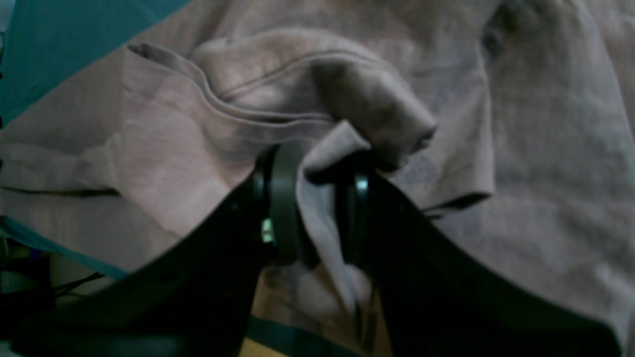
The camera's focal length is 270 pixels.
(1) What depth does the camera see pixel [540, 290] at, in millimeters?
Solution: 90mm
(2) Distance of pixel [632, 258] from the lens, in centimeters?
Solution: 7.9cm
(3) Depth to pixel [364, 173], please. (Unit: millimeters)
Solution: 91mm
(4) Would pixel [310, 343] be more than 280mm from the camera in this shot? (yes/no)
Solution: no
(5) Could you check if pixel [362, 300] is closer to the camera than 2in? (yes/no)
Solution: no
